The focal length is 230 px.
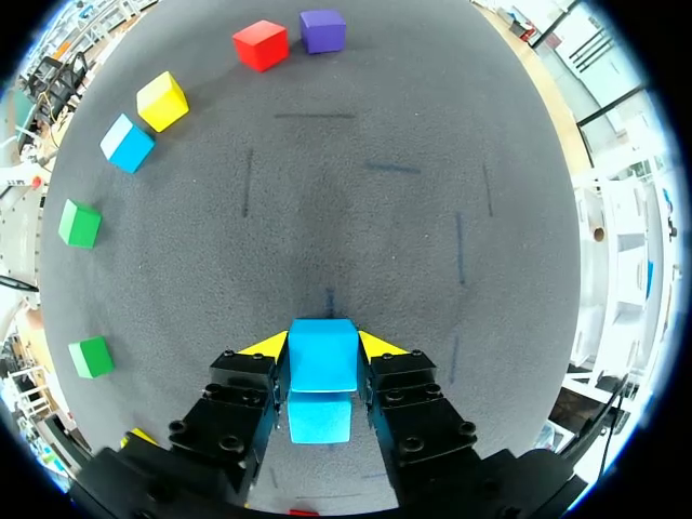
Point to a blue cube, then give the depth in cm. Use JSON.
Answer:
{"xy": [322, 355], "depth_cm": 9.0}

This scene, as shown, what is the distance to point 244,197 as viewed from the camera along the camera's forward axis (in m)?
0.12

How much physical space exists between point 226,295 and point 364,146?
0.12 metres

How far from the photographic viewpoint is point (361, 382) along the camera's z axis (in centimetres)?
8.4

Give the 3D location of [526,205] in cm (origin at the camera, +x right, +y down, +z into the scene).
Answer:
(16.0, -3.8, 13.4)

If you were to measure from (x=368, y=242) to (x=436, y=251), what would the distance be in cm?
4.3

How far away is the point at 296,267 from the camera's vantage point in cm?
12.1

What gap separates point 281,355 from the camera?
8.3 cm

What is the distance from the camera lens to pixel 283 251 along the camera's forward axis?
12.1cm

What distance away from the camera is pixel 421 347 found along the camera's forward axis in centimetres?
12.3

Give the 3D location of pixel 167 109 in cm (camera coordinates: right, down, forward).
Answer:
(-11.6, -10.1, 10.6)

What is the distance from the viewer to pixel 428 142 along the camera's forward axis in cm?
13.1

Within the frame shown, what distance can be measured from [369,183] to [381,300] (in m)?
0.07

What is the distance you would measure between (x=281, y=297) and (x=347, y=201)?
6.4cm

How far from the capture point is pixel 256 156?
0.12m

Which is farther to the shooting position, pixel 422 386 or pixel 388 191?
pixel 388 191
